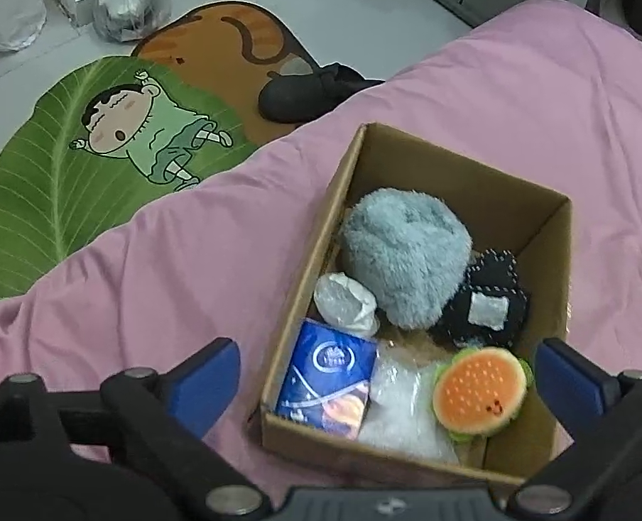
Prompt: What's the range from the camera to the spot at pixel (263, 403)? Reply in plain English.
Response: It's about 23.8 centimetres away.

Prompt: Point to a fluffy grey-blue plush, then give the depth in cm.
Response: (406, 261), 31.1 centimetres

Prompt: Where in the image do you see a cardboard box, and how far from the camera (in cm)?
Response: (552, 243), 33.7 centimetres

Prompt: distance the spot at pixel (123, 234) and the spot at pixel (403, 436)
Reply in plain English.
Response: Around 23.5 centimetres.

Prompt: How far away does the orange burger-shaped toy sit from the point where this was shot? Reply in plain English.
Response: Somewhere near 29.3 centimetres.

